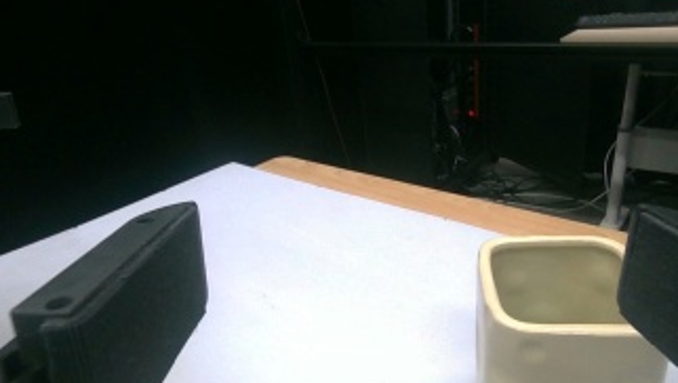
Please report the distance between the lens and the cup seen at (563, 344).
0.6 feet

In terms of depth, which comes first from the camera: the spot at (38, 150) or the spot at (464, 379)?
the spot at (464, 379)

In this picture, how far from the camera is the spot at (489, 38)?
7.0 feet

Please compare the spot at (224, 26) and the spot at (516, 78) and say which is nearer to the camera.
the spot at (224, 26)

how far is the cup seen at (563, 344) from the spot at (489, 38) in real life
7.1 feet

What's the distance from my viewpoint to the spot at (140, 34)?
4.1 feet

What depth does the camera see the spot at (335, 139) at?
5.6 feet

